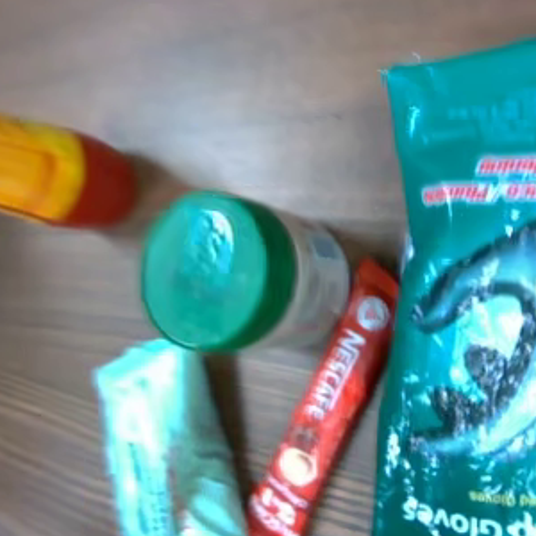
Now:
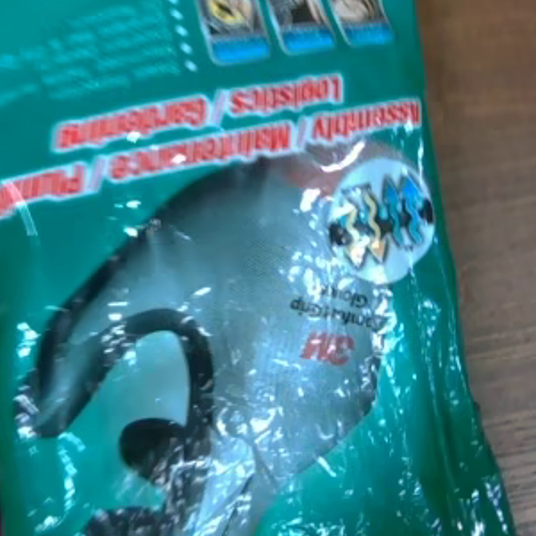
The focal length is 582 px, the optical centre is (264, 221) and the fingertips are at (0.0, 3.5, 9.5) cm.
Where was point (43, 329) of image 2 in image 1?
[442, 271]
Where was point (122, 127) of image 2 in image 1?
[520, 166]
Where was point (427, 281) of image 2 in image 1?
out of view
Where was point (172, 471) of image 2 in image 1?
[493, 384]
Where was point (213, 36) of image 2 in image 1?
out of view
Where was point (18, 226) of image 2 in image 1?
[444, 210]
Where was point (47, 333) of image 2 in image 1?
[443, 274]
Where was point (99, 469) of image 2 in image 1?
[448, 361]
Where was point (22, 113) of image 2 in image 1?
[462, 145]
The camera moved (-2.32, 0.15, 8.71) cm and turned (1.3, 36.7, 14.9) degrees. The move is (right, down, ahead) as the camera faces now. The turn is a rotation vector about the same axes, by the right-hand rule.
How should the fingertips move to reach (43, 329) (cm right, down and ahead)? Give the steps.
Match in image 1: (442, 271)
Lens distortion: small
Without the rotation = (442, 271) rotated by (-1.3, -36.7, -14.9) degrees = (69, 287)
Shift in y = 287 - 329 = -42 px
Pixels from centre = 287 - 221 = 66 px
Depth = (focal length * move down - pixels from centre * move ahead) / shift = (582 * 0.15 - 66 * 8.71) / (-42) = (87.3 - 574.86) / (-42) = -487.56 / (-42) = 11.6 cm
Right of the camera = (x - centre x) * depth / focal length = (43 - 264) * 11.6 / 582 = -4.4 cm
Down from the camera = (y - centre y) * depth / focal length = (329 - 221) * 11.6 / 582 = 2.2 cm
From the fingertips = (right, down, depth) - fingertips = (-4.4, 2.2, 11.6) - (0.0, 3.5, 9.5) = (-4.4, -1.3, 2.1) cm
If I closed now, would that point be between the fingertips? no
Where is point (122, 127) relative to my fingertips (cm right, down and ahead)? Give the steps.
Match in image 1: (520, 166)
Lens distortion: small
Without the rotation = (520, 166) rotated by (-1.3, -36.7, -14.9) degrees = (114, 170)
Shift in y = 170 - 127 = 43 px
Pixels from centre = 170 - 221 = -51 px
Depth = (focal length * move down - pixels from centre * move ahead) / shift = (582 * 0.15 - (-51) * 8.71) / 43 = (87.3 - (-444.21)) / 43 = 531.51 / 43 = 12.4 cm
Right of the camera = (x - centre x) * depth / focal length = (122 - 264) * 12.4 / 582 = -3.0 cm
Down from the camera = (y - centre y) * depth / focal length = (127 - 221) * 12.4 / 582 = -2.0 cm
From the fingertips = (right, down, depth) - fingertips = (-3.0, -2.0, 12.4) - (0.0, 3.5, 9.5) = (-3.0, -5.5, 2.9) cm
If I closed now, would that point be between the fingertips? no
